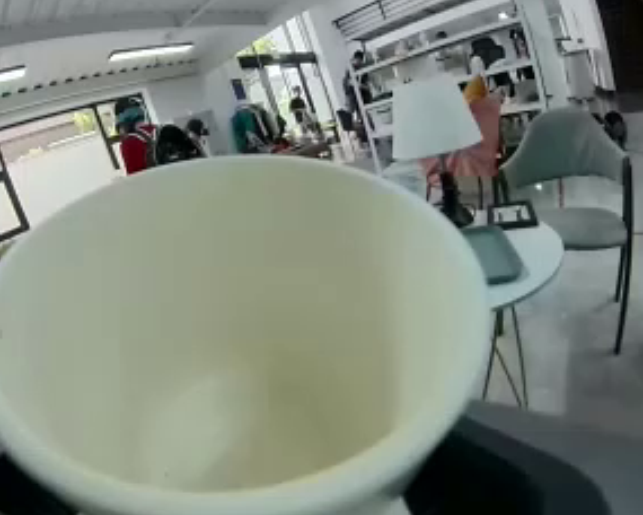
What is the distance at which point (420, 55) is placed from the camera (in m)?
3.410

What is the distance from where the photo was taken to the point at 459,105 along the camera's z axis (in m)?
0.721

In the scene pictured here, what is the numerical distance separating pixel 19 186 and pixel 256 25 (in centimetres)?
400.7

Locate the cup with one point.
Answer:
(231, 351)

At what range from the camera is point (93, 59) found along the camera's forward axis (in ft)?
10.802

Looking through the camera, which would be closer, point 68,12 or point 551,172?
point 551,172

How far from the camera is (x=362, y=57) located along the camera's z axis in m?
3.821

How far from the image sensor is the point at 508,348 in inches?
54.17

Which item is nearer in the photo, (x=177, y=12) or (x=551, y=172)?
(x=551, y=172)

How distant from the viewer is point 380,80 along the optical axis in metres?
3.899

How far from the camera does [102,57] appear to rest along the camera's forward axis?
3357 mm

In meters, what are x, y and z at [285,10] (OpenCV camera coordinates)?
(-0.353, -3.431, 4.066)

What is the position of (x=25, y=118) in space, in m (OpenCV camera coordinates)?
(-3.868, -1.852, 3.216)

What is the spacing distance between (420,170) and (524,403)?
282.9 centimetres

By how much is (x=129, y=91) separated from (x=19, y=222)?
2.528 m

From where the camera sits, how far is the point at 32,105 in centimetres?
323.5

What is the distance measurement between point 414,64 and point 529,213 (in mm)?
3542
